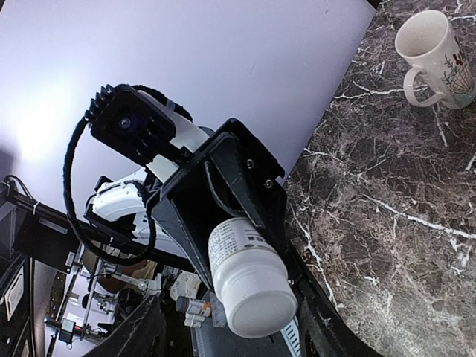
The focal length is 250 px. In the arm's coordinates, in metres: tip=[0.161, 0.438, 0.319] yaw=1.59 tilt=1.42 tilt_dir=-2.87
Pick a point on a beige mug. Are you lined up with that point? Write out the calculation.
Beige mug: at (427, 44)
Where the gripper would land if lowered vertically: (231, 308)
Gap right in the picture ~ 0.214 m
Gap up in the picture ~ 0.292 m
Picture right, in the arm's axes = (cos(yaw), sin(yaw)) = (cos(1.59), sin(1.59)) = (-0.019, 1.000)
Picture up, in the arm's axes = (-sin(yaw), cos(yaw)) = (-1.000, -0.019)
Move = gap right * picture right + gap up * picture up = 0.214 * (-0.019, 1.000) + 0.292 * (-1.000, -0.019) = (-0.296, 0.208) m
New position = tip + move = (0.161, 0.438) + (-0.296, 0.208) = (-0.135, 0.646) m
Distance to move = sqrt((-0.296)**2 + 0.208**2) = 0.362 m
Lined up (within 0.02 m)? 0.362 >= 0.02, so no
